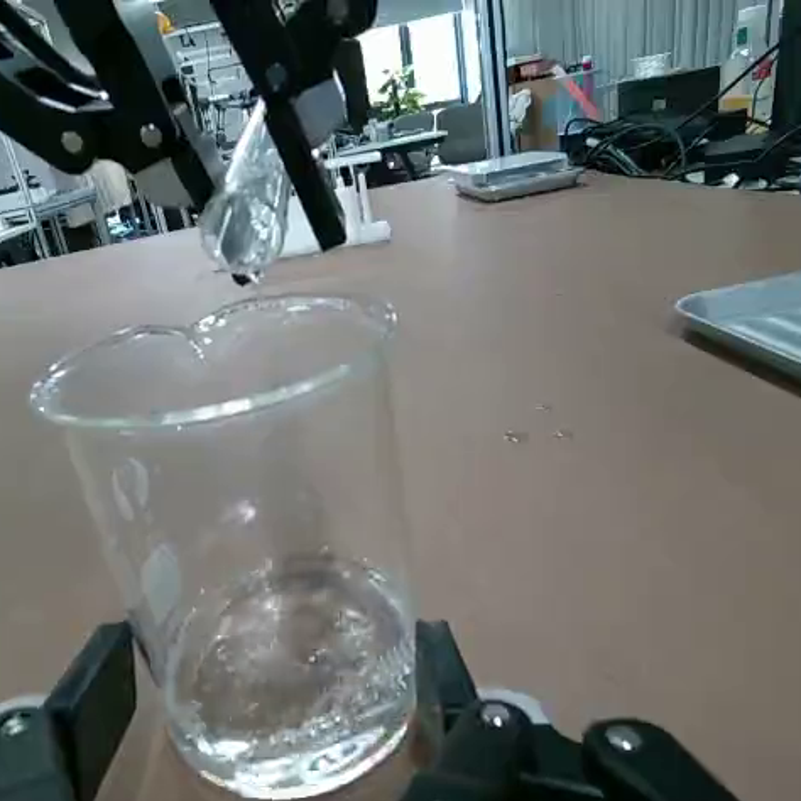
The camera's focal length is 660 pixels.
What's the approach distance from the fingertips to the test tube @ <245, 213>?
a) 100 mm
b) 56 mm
a)
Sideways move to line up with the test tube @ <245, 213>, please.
17 mm left
